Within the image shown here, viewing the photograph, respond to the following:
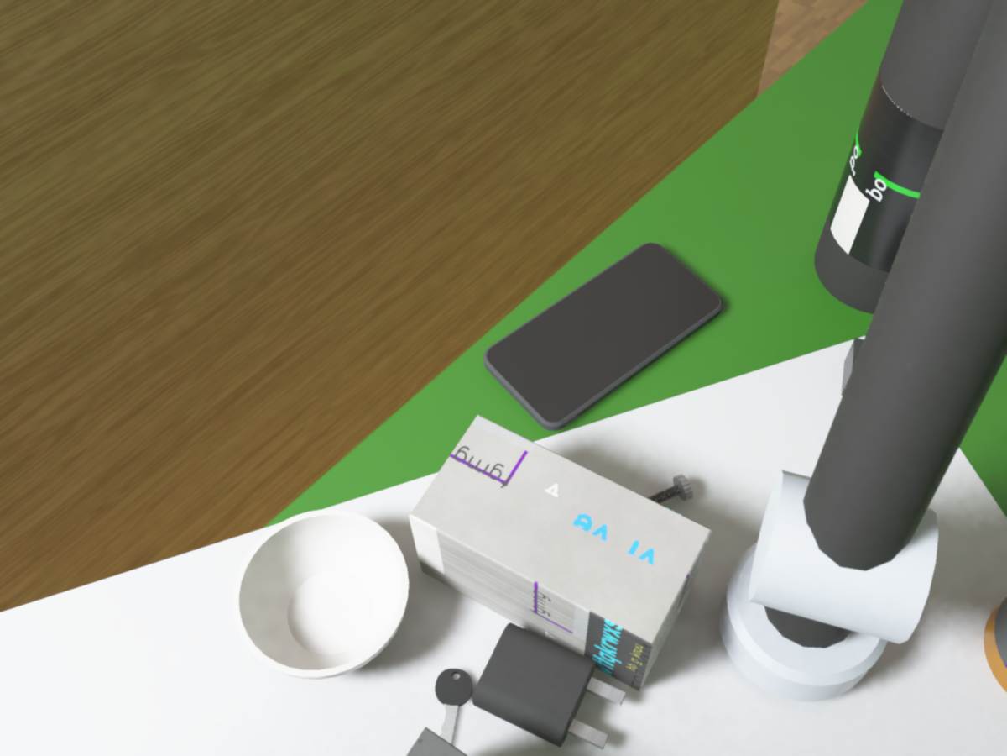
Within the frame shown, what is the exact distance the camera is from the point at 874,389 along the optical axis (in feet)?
1.212

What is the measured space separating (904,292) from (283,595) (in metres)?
0.345

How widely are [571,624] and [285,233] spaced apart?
0.593 m

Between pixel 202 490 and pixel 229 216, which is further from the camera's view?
pixel 202 490

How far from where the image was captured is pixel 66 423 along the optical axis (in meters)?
0.900

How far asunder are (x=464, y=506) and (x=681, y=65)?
1043 millimetres

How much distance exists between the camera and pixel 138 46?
2.396 ft

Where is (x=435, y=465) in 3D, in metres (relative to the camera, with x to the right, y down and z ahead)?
(-0.038, 0.050, 0.586)

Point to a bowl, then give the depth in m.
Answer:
[320, 594], 0.542 m

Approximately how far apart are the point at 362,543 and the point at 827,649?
0.236 m

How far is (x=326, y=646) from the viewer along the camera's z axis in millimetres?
527

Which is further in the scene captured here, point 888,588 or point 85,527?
point 85,527

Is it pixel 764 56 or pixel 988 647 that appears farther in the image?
pixel 764 56

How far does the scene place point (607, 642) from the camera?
0.483 meters

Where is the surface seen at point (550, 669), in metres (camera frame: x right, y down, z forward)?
(0.022, 0.140, 0.498)

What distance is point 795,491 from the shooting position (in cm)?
43.9

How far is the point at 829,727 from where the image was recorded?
50.3cm

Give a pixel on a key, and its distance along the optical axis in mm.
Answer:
[452, 697], 512 mm

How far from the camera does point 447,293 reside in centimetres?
127.1
